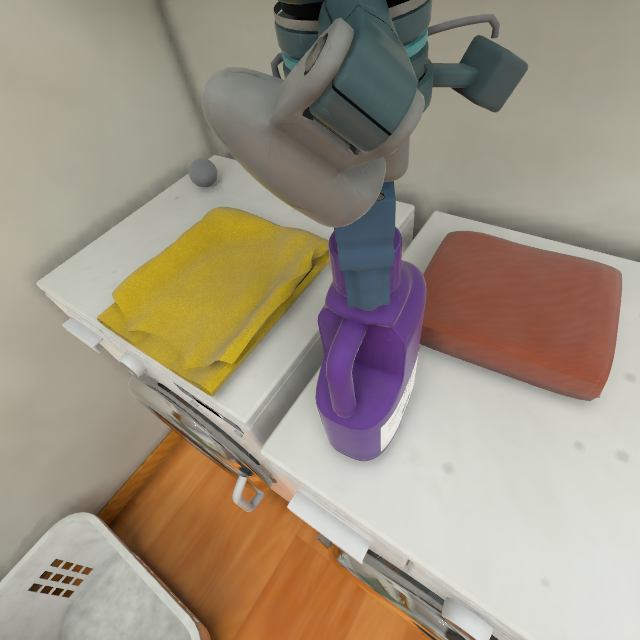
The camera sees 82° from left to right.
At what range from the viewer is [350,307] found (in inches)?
11.32

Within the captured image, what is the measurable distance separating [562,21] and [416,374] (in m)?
0.497

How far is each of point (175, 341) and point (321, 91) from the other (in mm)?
584

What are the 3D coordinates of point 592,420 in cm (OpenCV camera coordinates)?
(33.6, 12.4, 45.3)

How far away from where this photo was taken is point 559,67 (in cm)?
50.6

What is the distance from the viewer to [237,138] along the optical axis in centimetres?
11.5

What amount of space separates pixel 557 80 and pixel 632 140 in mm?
136

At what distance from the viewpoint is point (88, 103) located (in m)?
0.764

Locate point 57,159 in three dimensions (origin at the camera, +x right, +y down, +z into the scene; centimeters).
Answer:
(-54.1, -33.1, 75.6)

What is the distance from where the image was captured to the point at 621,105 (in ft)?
1.634

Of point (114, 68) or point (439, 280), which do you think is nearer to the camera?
point (439, 280)

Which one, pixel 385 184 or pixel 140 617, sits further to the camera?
pixel 140 617

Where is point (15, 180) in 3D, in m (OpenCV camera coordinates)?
(-0.591, -0.271, 0.712)

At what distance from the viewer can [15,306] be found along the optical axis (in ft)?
2.599

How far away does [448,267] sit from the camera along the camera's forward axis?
21.90 inches

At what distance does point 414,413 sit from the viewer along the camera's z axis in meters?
0.488

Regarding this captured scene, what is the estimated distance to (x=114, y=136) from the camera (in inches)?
32.64

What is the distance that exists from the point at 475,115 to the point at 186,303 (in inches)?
23.06

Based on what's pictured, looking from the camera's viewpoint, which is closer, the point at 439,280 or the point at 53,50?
the point at 439,280

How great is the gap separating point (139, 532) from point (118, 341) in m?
0.914

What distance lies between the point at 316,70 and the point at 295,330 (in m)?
0.525

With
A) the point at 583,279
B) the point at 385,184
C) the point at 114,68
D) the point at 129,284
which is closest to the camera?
the point at 385,184

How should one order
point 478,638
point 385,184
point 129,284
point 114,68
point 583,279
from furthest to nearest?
point 114,68
point 129,284
point 583,279
point 478,638
point 385,184
